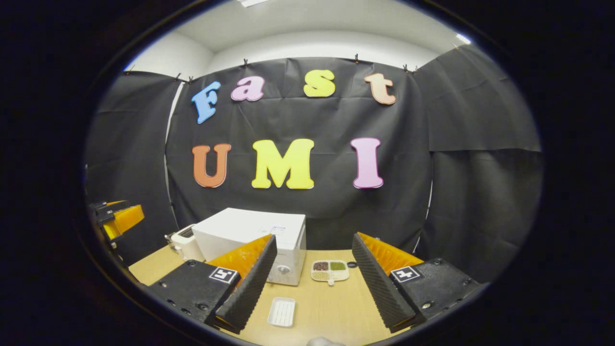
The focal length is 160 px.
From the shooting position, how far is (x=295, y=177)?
34.00 inches

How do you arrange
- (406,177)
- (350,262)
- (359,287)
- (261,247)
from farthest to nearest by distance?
(406,177), (350,262), (359,287), (261,247)

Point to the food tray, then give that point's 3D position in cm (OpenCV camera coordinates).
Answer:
[330,271], at (8.8, 46.7, 55.1)

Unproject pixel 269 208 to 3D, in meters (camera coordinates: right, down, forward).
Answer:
(-0.242, 0.213, 0.876)

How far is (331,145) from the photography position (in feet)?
2.75

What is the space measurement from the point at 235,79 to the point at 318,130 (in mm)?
771

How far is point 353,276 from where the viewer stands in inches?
19.93

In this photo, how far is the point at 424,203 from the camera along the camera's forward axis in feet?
2.51

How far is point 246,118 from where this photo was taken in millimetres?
838

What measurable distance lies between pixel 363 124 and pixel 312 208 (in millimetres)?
621

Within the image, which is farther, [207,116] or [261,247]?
[207,116]

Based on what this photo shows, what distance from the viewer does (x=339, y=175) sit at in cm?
83.2

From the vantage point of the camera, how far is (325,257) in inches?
26.65

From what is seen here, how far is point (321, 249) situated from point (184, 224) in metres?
1.15

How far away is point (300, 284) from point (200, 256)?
0.48 meters

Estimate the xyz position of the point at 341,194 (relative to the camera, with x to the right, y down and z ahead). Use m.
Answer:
(0.172, 0.108, 0.832)

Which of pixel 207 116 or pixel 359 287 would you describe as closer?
pixel 359 287

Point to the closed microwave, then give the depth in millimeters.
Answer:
(249, 223), 584 millimeters

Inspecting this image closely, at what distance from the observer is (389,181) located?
0.80 meters
